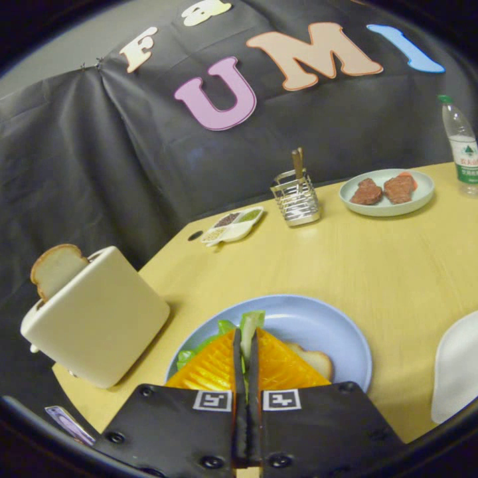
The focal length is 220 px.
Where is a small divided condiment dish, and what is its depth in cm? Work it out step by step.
Position in the image: (232, 227)
Opposite edges: (204, 243), (264, 210)
Span in the image = √((264 − 204)² + (243 − 210)²) = 68 px
Real span ≈ 18.1 cm
Depth = focal length × real span ÷ span in the image = 220 × 18.1 ÷ 68 = 58.6 cm
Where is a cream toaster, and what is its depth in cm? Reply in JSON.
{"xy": [101, 320], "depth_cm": 23.0}
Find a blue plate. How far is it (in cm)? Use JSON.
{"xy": [331, 326], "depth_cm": 18.6}
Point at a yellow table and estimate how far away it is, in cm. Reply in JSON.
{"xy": [403, 259], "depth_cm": 23.0}
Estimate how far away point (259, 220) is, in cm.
54.6
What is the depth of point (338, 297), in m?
0.230
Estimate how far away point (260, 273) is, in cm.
34.5
